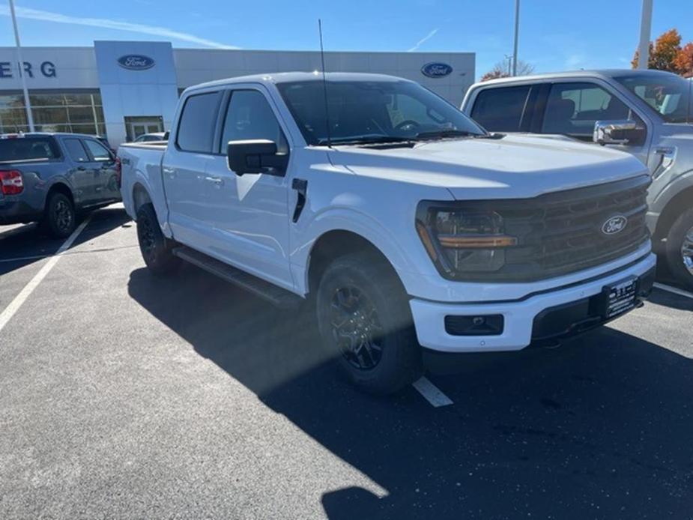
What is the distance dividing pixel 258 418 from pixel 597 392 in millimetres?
2156

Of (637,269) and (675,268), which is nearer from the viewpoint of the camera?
(637,269)

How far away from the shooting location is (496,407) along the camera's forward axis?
341cm

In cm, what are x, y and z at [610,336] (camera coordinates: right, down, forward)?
(208, 60, 436)

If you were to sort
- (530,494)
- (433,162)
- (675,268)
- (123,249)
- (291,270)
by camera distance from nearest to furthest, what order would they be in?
(530,494)
(433,162)
(291,270)
(675,268)
(123,249)

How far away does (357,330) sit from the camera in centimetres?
352

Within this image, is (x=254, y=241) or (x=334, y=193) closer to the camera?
(x=334, y=193)

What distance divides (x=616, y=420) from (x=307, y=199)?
2297 mm

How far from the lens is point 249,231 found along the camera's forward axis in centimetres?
439

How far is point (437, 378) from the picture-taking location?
12.6 feet

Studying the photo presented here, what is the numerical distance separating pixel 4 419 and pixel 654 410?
4.00 metres

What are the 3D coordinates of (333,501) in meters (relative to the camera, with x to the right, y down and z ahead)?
(-0.06, 1.14, 2.62)

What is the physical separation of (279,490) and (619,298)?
85.7 inches

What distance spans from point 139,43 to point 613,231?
32.5 m

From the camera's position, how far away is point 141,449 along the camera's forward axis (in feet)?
10.2

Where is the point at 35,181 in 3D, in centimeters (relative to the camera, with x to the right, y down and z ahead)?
(-509, -128, 907)

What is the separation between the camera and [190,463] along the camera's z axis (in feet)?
9.72

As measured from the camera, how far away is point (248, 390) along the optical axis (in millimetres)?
3787

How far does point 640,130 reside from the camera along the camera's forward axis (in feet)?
17.4

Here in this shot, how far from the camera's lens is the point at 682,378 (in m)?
3.64

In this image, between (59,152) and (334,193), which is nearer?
(334,193)

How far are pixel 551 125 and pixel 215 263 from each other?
12.9ft

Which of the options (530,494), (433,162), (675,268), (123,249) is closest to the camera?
(530,494)
